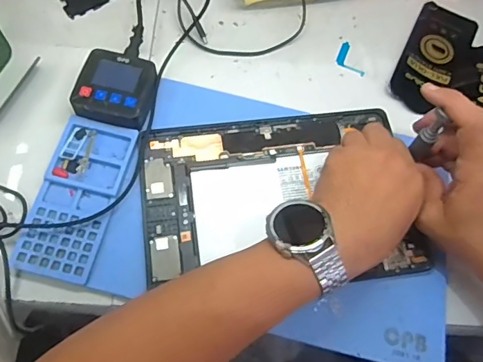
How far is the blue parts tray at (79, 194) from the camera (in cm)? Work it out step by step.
Endpoints: (109, 125), (45, 277)
True span ≈ 15.1 cm
Apparent span = √((109 - 45)² + (277 - 125)²) = 165 px
Focal length ≈ 450 px
Depth = focal length × true span / apparent span = 450 × 15.1 / 165 = 41.2 cm
